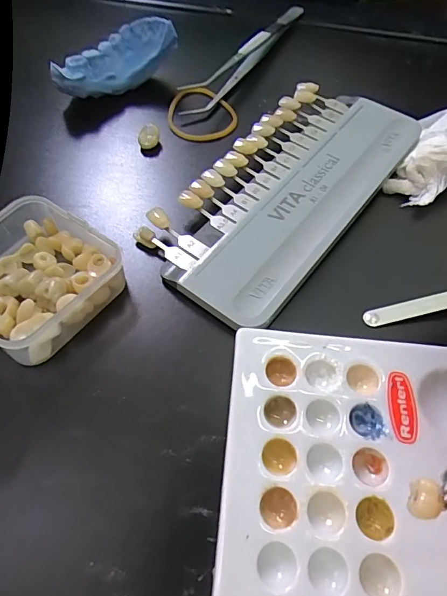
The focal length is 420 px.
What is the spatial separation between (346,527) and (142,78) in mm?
239

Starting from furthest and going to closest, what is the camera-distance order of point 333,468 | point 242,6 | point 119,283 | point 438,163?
point 242,6 > point 438,163 > point 119,283 > point 333,468

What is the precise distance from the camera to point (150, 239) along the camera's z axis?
0.179 m

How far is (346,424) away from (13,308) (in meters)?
0.126

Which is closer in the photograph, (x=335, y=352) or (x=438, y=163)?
(x=335, y=352)

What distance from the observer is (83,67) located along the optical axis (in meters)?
0.223

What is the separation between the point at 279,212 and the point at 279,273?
0.032 m

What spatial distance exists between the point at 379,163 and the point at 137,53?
0.148 metres

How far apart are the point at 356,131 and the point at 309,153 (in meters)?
0.029

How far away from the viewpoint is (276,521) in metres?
0.119

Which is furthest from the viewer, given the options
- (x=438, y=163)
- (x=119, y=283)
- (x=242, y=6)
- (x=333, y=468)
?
(x=242, y=6)

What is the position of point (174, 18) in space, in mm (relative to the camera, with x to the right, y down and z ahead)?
(-36, -204, 308)

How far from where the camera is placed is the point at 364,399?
5.33 inches

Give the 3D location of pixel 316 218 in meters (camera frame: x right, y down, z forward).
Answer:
(0.040, -0.034, 0.181)

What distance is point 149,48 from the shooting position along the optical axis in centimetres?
23.5

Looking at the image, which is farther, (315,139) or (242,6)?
(242,6)

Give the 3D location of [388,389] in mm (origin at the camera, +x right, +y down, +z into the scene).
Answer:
(54, 30, 137)

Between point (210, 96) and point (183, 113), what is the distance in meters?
0.026

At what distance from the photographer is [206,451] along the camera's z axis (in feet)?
0.449

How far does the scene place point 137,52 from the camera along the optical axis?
0.237 m

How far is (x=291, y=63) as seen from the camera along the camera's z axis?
311 millimetres

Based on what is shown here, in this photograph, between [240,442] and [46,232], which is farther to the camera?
[46,232]

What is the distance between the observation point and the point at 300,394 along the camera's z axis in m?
0.136
